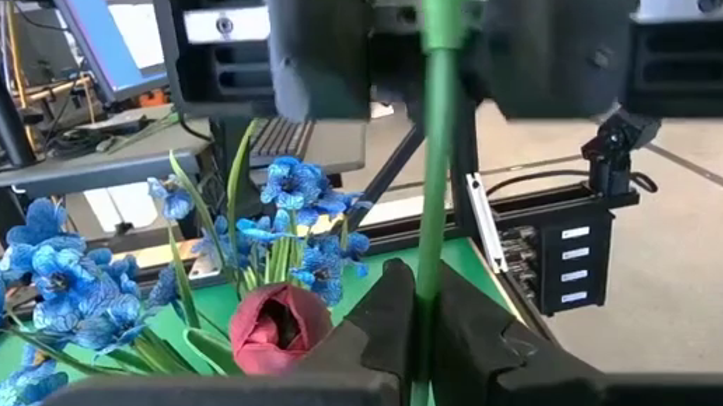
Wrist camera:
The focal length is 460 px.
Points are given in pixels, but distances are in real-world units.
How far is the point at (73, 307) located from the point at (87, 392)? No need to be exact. ~18 centimetres
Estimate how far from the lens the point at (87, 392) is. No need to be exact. ~4 centimetres
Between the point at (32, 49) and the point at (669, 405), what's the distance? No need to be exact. ~594 centimetres
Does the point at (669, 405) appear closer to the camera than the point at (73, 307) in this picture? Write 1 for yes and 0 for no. 1
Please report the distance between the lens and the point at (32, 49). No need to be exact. ~467 centimetres
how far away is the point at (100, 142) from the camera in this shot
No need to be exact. ~108 centimetres
